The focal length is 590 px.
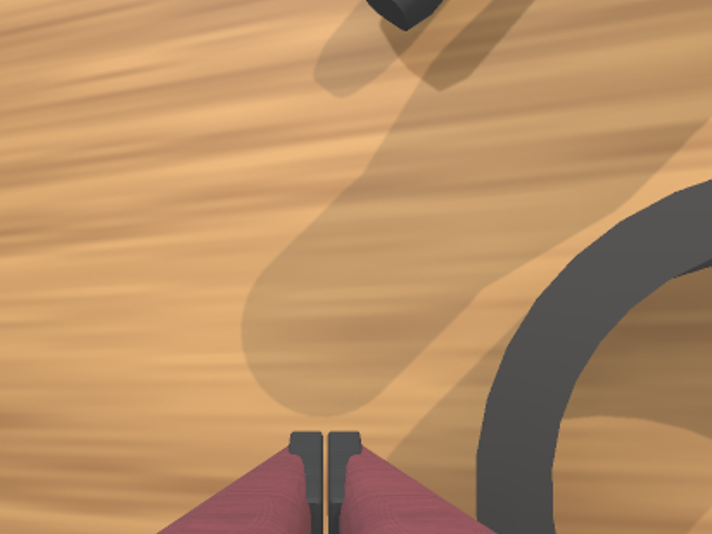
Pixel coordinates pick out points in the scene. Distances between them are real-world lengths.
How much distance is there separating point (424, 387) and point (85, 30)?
4.99 inches

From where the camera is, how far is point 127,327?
5.34 inches

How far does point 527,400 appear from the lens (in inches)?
3.52

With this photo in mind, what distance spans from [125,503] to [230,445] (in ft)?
0.10

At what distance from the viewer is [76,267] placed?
0.14 meters

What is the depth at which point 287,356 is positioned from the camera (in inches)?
4.92

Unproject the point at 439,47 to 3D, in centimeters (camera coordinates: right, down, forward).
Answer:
(1.8, -4.7, 12.7)

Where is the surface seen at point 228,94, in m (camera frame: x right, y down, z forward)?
(-0.030, -0.041, 0.138)

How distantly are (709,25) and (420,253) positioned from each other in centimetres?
6.9

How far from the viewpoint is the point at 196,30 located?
0.471 ft

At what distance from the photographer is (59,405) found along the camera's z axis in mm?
137

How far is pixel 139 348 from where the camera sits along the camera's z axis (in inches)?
5.27

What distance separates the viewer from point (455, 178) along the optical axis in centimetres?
12.2

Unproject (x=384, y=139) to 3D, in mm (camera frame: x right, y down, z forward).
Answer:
(6, -28, 127)

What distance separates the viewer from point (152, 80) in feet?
0.47
